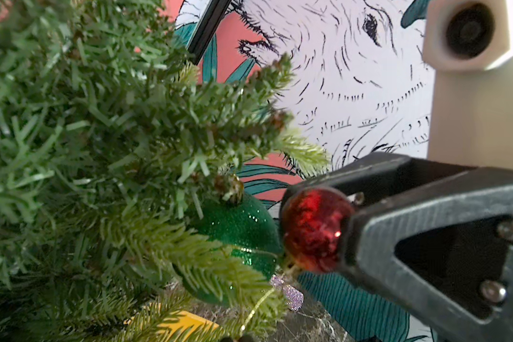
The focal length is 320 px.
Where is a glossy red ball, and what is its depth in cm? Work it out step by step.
Location: (316, 229)
Edge pixels: (283, 218), (339, 236)
Apparent span = √((339 - 283)² + (236 - 218)²) = 59 px
Physical span ≈ 1.9 cm
Distance from the camera = focal length · physical span / apparent span = 320 · 1.9 / 59 = 10.3 cm
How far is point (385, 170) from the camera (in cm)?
14.6
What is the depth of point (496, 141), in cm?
13.5
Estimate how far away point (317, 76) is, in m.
0.689
